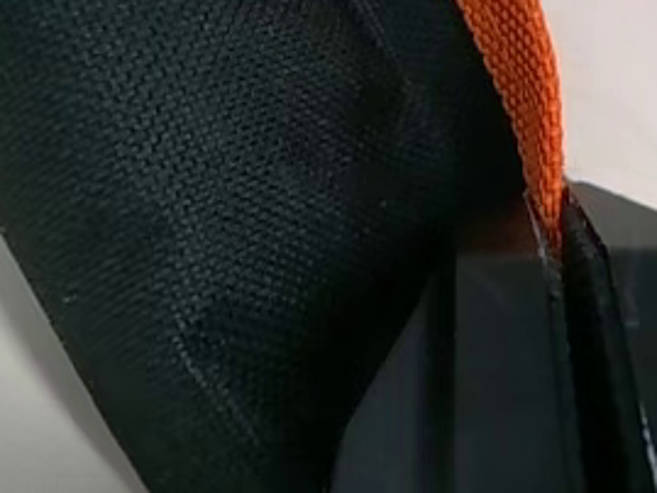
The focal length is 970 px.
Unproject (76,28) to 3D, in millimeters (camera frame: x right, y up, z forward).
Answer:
(-24, 21, 94)

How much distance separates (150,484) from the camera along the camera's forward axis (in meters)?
0.093

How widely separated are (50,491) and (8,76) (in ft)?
0.127

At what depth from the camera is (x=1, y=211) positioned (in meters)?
0.097

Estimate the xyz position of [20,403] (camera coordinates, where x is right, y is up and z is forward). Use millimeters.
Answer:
(-28, -14, 95)

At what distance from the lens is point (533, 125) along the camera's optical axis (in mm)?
95

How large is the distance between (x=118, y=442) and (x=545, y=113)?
0.051 metres

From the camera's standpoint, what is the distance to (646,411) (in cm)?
6.2

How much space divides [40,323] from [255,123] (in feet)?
0.089

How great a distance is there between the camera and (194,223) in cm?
9.1

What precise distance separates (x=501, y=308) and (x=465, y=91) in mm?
35

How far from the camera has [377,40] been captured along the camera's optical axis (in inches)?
3.98

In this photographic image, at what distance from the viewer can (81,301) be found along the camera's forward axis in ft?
0.305

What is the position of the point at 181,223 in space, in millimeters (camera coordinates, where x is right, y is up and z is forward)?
(-13, 2, 91)

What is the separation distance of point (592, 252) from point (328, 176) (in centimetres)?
3.0

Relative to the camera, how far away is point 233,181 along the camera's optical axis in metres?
0.093

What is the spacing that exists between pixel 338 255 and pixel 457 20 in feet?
0.094

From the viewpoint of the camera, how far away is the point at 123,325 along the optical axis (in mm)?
91
